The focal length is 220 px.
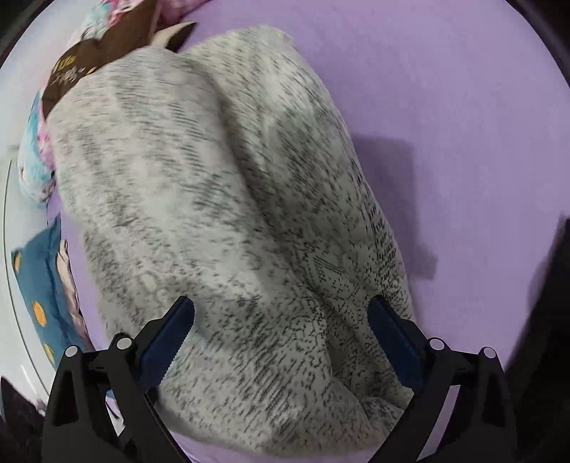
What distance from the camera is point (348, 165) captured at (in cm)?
9.1

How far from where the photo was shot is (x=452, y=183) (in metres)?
0.113

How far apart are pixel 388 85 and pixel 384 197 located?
0.090m

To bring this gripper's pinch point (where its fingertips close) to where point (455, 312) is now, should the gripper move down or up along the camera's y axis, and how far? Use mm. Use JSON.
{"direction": "down", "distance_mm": 23}

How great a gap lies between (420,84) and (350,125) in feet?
0.241

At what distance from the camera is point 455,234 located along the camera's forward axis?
0.377 feet

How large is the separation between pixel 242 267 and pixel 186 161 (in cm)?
5.6

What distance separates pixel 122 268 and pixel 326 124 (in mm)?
146

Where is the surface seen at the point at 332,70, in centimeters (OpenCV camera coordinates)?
(4.3, -13.3, 13.6)

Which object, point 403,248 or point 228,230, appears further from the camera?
point 403,248

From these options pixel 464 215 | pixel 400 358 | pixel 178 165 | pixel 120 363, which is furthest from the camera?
pixel 464 215

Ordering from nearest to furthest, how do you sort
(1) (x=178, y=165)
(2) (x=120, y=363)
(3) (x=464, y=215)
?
(2) (x=120, y=363) → (1) (x=178, y=165) → (3) (x=464, y=215)

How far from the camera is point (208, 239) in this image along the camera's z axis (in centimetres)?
9.6

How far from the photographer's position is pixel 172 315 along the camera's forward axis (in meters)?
0.084

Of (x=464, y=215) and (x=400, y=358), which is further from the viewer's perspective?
(x=464, y=215)

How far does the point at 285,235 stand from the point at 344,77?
13.6 centimetres

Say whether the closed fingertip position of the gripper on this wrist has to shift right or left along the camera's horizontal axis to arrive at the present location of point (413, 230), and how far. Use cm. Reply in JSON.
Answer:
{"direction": "right", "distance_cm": 9.0}

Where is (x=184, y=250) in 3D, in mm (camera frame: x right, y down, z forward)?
(-47, 8, 101)

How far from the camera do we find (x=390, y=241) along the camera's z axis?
96 millimetres

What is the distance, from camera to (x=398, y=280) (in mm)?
98

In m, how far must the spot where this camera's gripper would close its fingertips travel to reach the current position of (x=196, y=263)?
0.055

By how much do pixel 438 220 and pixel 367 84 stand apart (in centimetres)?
11.4

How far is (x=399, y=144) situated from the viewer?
0.126m

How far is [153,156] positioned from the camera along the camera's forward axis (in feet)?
0.297

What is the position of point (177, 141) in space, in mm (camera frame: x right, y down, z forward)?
(-49, -45, 89)

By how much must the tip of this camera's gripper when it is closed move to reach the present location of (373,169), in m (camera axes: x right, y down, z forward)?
(0.064, -0.081, 0.007)

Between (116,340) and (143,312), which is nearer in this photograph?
(116,340)
